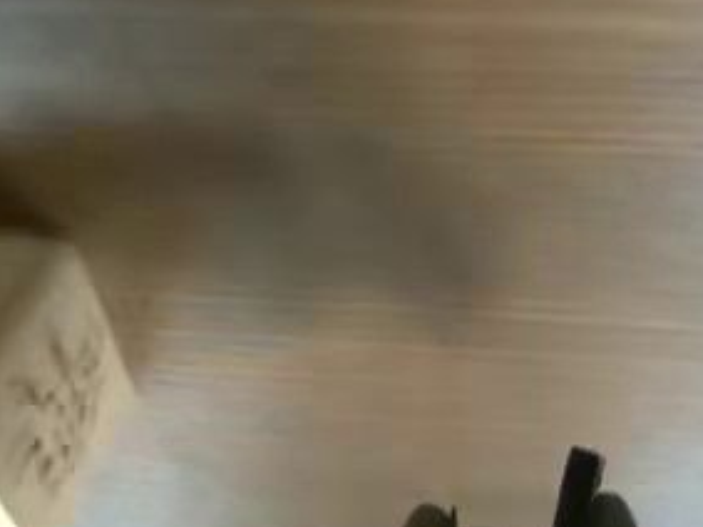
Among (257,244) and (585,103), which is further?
(257,244)

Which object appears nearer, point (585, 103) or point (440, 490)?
point (585, 103)

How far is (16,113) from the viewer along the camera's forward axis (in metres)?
0.103

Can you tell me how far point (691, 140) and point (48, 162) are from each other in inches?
3.08

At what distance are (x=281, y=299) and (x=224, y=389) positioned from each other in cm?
2.3

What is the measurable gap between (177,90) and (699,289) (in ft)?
0.225

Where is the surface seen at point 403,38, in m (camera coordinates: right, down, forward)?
(0.006, -0.024, 0.086)

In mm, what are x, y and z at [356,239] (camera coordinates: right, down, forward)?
(1, -3, 105)

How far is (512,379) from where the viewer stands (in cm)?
11.6

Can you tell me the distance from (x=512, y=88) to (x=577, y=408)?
0.053 m

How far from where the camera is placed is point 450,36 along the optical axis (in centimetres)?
8.5

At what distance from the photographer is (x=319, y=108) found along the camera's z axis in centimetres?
9.4

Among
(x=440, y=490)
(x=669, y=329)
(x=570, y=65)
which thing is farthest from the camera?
(x=440, y=490)

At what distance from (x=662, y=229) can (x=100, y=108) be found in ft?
0.226

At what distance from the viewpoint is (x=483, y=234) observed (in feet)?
0.329

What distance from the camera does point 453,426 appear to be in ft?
0.408

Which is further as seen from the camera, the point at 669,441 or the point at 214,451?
the point at 214,451

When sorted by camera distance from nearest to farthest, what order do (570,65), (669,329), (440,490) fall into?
(570,65) < (669,329) < (440,490)

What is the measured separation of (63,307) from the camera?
11.3 cm

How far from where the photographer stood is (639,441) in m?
0.119

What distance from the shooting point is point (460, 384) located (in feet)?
0.389

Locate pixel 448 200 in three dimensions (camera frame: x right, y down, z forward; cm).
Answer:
(1.2, -0.8, 9.8)

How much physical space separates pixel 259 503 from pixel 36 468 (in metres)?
0.049
